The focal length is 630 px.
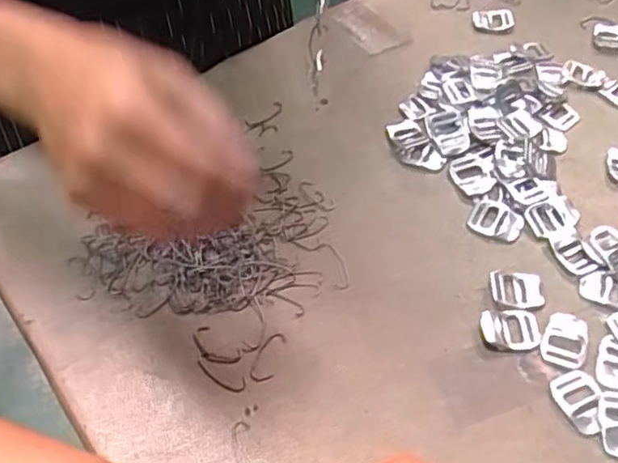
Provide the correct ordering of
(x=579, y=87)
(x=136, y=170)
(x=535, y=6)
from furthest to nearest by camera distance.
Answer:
(x=535, y=6) → (x=579, y=87) → (x=136, y=170)

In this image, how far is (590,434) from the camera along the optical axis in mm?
369

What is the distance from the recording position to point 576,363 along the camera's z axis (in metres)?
0.399

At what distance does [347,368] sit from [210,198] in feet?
0.566

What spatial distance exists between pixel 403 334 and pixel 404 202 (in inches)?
4.68

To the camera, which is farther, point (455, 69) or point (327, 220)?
point (455, 69)

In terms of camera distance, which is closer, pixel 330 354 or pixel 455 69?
pixel 330 354

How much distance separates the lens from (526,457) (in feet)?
1.194

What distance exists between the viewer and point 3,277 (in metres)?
0.471

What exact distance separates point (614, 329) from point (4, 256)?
0.438 metres

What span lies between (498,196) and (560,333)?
0.398ft

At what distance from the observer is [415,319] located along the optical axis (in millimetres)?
424

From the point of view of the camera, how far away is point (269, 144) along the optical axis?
53.1 cm

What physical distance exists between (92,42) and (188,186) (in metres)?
0.081

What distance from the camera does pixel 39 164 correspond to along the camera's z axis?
1.682ft

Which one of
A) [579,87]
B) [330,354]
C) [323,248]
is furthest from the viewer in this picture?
[579,87]

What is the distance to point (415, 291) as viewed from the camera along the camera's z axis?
438mm

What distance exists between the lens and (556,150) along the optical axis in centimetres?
52.4

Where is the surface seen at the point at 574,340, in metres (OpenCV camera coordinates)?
(0.176, 0.072, 0.408)

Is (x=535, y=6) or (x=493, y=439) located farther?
(x=535, y=6)

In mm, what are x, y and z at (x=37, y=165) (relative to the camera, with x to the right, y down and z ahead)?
(-216, -52, 514)

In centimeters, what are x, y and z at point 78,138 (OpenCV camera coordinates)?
(-9.7, -3.9, 27.0)

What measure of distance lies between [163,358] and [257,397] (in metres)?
0.068
